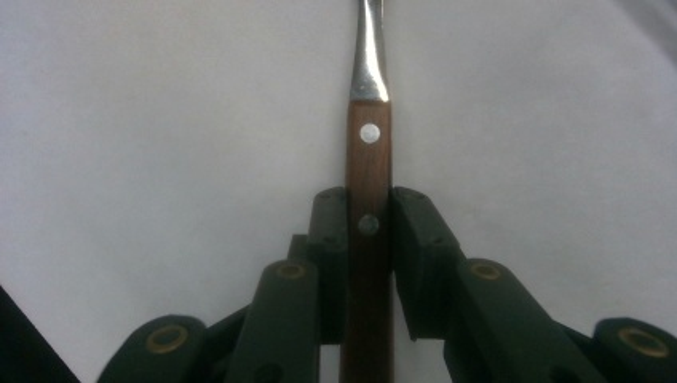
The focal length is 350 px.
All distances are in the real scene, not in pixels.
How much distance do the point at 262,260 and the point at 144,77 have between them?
7.4 cm

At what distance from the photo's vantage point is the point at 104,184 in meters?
0.12

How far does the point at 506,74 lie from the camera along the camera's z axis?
0.373 ft

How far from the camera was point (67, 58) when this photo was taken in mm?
118

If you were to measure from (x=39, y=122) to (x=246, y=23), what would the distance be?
78 millimetres

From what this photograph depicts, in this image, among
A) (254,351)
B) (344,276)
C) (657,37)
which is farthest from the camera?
(657,37)

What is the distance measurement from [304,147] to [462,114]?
5.3 centimetres

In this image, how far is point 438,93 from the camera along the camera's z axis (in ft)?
0.38

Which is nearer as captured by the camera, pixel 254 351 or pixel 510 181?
pixel 254 351

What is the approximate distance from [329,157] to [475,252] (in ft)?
0.19

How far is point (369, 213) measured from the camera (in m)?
0.09

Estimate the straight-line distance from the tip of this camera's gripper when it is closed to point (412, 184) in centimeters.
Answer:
1.8

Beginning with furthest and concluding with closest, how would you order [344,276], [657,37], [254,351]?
[657,37] → [344,276] → [254,351]

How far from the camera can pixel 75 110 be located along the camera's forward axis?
11.7cm

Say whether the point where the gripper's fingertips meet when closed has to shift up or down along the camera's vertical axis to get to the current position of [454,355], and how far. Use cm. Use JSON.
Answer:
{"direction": "down", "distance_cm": 2.5}

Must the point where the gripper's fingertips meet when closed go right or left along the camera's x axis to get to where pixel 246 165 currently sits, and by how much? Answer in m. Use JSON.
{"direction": "left", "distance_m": 0.039}

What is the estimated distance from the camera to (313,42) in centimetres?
11.6

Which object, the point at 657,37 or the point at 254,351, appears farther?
the point at 657,37

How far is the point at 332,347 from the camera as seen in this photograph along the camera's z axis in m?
0.10

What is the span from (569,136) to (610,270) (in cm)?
4.5

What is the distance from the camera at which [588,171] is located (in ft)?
0.37

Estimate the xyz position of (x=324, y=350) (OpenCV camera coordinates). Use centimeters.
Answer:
(-0.4, 4.4, 9.6)

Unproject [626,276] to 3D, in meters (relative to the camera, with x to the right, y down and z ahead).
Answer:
(0.093, 0.028, 0.111)

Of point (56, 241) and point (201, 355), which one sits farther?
point (56, 241)

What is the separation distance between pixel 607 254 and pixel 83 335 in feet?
0.57

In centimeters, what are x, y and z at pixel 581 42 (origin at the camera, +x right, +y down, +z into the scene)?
(8.0, -4.9, 11.3)

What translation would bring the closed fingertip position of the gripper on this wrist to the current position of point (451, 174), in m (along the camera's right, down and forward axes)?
(0.028, -0.012, 0.001)
